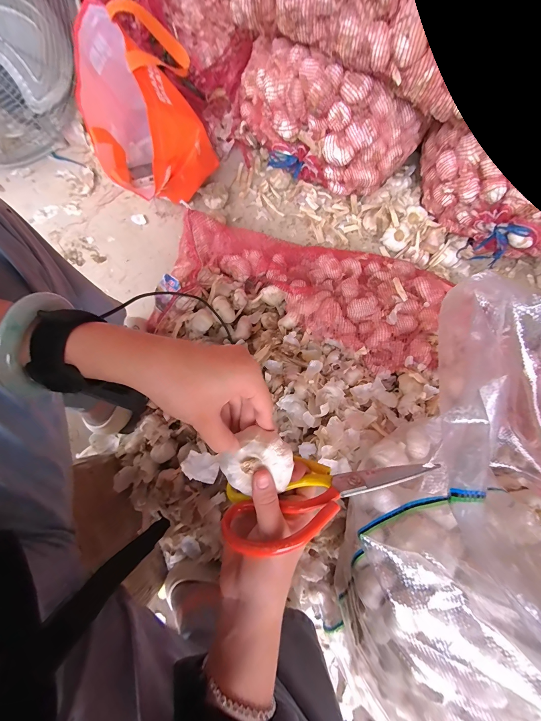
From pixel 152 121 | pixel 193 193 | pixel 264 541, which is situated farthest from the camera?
pixel 193 193

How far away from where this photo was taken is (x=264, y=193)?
0.704 metres

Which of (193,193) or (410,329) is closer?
(410,329)

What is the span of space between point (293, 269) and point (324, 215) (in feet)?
0.623

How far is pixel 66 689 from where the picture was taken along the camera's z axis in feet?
0.875

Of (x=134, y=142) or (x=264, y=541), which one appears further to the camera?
(x=134, y=142)

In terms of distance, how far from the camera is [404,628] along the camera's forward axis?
0.291 meters

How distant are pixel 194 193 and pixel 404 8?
1.569 feet

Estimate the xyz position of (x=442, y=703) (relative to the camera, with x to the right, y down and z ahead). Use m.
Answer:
(0.175, 0.350, 0.290)

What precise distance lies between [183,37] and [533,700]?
1.173m

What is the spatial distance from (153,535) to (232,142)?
86.2 cm

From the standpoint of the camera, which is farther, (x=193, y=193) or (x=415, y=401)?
(x=193, y=193)

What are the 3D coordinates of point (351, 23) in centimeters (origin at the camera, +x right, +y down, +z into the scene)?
(11.9, -49.4, 41.7)

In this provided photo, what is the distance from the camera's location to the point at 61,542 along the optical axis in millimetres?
348

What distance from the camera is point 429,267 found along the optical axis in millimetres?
662

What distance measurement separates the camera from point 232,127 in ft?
2.264

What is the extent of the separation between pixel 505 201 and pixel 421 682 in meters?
0.717

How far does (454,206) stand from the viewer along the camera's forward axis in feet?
1.938

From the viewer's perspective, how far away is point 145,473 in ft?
1.836

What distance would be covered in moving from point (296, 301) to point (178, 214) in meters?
0.395

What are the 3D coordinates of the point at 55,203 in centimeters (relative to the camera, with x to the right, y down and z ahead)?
(-54.1, -39.6, 71.7)

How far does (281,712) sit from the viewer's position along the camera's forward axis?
10.16 inches

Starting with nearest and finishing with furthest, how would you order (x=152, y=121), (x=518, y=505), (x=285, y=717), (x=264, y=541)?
(x=264, y=541), (x=285, y=717), (x=518, y=505), (x=152, y=121)
